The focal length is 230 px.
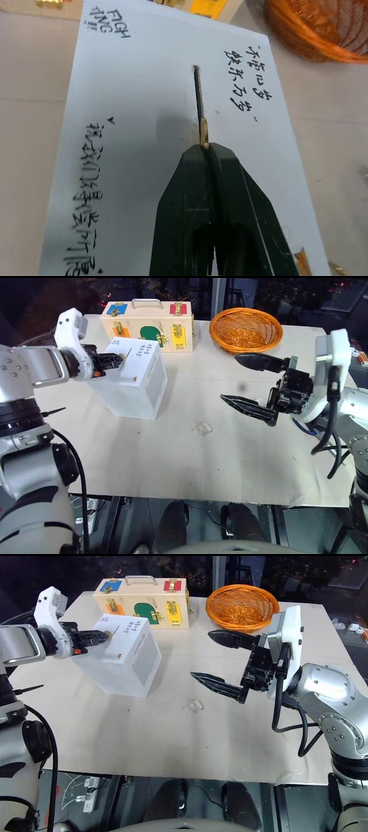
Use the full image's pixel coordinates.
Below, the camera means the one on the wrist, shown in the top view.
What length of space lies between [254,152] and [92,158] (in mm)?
81

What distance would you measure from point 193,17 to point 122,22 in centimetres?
4.8

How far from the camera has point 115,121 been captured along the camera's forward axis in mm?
105

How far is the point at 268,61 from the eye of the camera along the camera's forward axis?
0.16 metres

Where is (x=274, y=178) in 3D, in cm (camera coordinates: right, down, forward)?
(4.8, 2.1, 12.0)

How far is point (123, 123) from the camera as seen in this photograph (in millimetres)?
105

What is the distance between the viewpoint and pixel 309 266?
0.349 feet

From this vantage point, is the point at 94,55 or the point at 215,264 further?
the point at 94,55

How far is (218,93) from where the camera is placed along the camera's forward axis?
12.9 centimetres

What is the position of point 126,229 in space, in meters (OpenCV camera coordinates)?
(-0.022, 0.035, 0.087)

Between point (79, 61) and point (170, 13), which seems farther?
point (170, 13)

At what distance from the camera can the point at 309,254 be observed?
0.358ft

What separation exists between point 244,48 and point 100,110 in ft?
0.35

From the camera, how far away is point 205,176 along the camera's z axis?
7.2 cm

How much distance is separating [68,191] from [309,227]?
116 mm

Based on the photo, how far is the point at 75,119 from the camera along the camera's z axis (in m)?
0.10

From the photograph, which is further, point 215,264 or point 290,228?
point 290,228

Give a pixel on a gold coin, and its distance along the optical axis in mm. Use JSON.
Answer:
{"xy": [205, 140], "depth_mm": 102}
